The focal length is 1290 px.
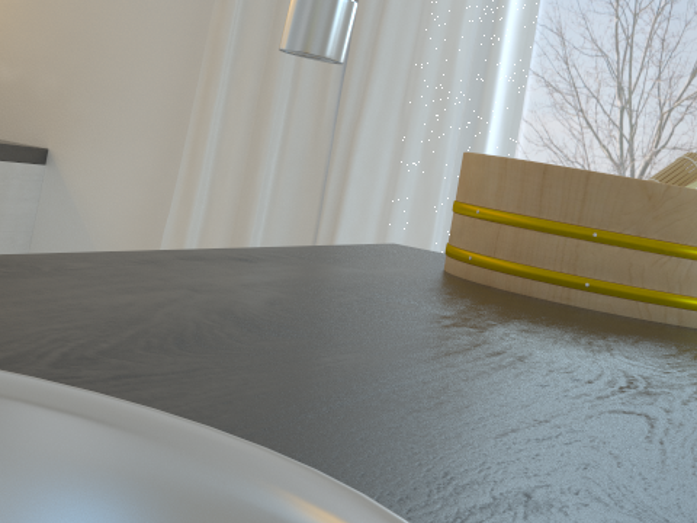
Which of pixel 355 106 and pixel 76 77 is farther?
pixel 76 77

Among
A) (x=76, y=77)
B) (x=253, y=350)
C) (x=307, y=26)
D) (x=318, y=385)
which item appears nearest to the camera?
(x=307, y=26)

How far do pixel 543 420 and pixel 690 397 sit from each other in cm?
21

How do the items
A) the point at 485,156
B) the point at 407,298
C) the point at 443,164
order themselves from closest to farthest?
the point at 407,298, the point at 485,156, the point at 443,164

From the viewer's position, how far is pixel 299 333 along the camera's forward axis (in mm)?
776

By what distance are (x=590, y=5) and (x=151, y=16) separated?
1048 millimetres

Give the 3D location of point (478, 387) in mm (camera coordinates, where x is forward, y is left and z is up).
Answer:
(699, -69, -65)

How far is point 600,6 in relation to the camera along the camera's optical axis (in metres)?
2.83

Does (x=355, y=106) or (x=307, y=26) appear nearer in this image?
(x=307, y=26)

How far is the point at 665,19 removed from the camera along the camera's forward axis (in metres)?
2.79

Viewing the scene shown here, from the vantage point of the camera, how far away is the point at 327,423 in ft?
1.76

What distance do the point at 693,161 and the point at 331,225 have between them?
1.27 m

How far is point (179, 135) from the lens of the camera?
10.0 ft

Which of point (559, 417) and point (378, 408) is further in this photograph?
point (559, 417)

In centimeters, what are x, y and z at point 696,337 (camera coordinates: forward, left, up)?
(121, -32, -7)

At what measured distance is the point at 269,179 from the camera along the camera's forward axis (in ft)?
9.45

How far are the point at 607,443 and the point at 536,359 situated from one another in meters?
0.25

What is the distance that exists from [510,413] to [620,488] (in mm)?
125

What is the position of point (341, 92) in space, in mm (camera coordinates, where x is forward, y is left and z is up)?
(2816, 14, 371)

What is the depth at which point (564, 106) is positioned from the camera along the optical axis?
9.38 ft

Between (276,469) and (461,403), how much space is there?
0.22m

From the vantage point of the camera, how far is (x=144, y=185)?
3.08 metres

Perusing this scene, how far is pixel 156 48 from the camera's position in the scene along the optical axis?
307 centimetres
